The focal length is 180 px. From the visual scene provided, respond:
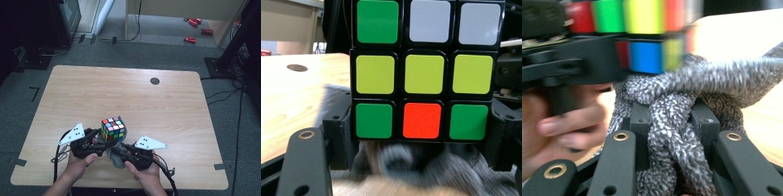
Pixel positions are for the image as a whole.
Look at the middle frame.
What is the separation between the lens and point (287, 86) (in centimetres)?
36.4

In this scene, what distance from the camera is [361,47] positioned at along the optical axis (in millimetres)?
75

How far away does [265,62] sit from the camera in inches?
16.77

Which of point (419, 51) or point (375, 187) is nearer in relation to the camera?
point (419, 51)

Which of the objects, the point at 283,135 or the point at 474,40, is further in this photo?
the point at 283,135

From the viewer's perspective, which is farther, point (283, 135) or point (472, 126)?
point (283, 135)

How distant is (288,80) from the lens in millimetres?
386

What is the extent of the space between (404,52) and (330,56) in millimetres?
587

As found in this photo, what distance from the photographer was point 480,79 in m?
0.075

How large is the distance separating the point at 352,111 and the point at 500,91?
168mm

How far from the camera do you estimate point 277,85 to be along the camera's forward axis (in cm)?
35.7

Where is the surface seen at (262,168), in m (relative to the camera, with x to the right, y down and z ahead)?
(-0.047, 0.026, 0.064)

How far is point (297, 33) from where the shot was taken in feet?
5.460

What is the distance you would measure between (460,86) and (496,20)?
0.030 m

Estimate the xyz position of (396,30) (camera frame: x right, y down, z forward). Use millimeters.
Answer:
(2, -28, 72)

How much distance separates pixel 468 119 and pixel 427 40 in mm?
40

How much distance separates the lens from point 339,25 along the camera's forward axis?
1365 millimetres
